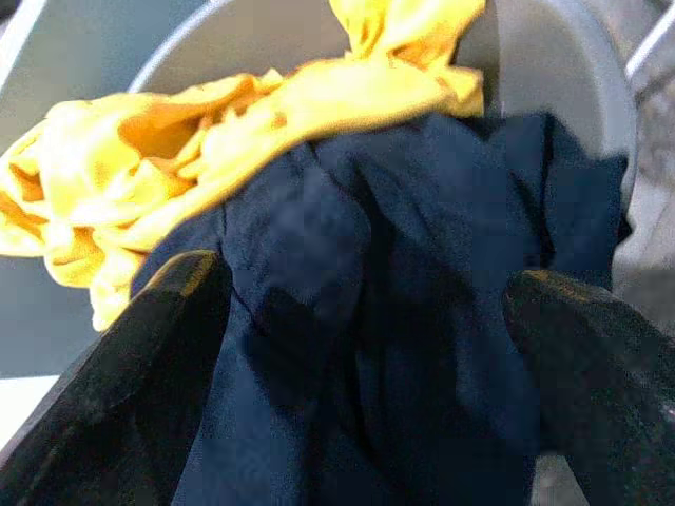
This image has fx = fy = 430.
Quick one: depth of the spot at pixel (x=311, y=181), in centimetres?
approx. 13.5 centimetres

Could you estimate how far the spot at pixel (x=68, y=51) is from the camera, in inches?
approx. 11.2 inches

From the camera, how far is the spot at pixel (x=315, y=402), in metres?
approx. 0.109 metres

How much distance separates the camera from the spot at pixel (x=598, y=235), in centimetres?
approx. 13.9 centimetres

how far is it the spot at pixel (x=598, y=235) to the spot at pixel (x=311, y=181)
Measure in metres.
approx. 0.094 metres

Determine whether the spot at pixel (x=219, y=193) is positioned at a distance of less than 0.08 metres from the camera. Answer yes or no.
no

